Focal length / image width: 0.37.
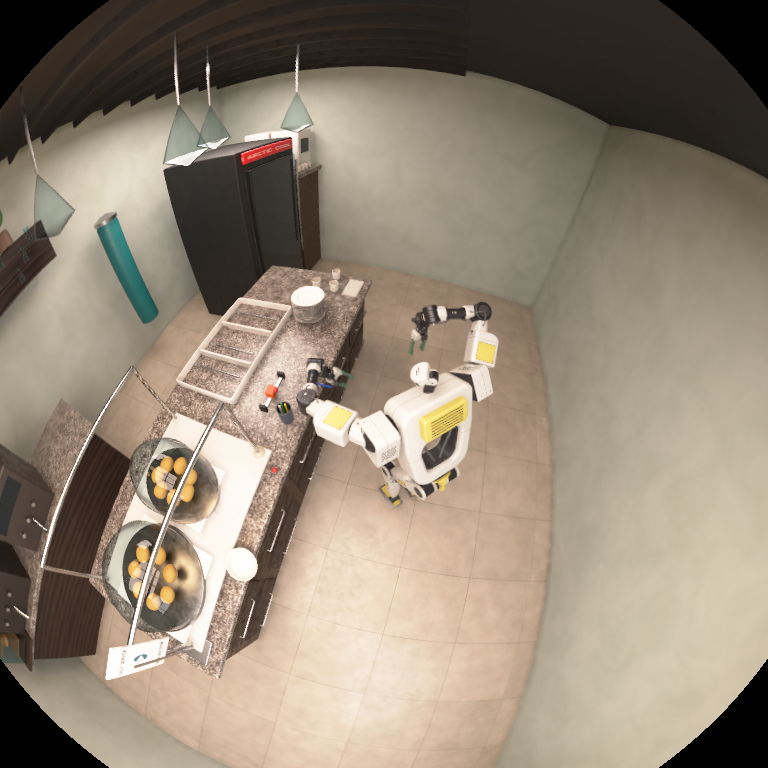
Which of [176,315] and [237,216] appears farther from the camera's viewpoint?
[176,315]

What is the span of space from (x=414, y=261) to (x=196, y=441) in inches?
148.46

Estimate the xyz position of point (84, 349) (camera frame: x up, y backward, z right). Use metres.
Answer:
(0.385, -1.886, -3.339)

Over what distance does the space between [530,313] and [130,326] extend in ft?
18.80

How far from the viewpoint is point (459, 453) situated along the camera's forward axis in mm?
1429

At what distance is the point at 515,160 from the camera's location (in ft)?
8.02

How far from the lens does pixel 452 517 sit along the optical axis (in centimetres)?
221.6

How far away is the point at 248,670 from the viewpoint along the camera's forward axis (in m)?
1.24

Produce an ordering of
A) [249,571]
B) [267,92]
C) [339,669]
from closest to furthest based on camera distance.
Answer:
[249,571] < [339,669] < [267,92]

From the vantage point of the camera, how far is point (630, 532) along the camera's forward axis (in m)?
1.20

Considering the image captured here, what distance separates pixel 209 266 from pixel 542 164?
4.20 metres

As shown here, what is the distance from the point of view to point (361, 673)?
4.496 feet

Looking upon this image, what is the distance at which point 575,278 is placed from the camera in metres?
2.73

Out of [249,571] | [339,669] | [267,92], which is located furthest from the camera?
[267,92]

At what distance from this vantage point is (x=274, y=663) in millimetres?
1330

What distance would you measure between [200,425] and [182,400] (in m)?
0.31

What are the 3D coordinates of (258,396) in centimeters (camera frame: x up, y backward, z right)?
(-8.2, -174.1, -82.2)

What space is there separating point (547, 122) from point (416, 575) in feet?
15.91

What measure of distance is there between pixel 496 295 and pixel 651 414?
3.23 meters

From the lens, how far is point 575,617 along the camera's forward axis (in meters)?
1.28

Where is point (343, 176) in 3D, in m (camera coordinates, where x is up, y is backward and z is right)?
(2.840, -3.150, -0.554)

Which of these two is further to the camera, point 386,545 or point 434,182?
point 434,182
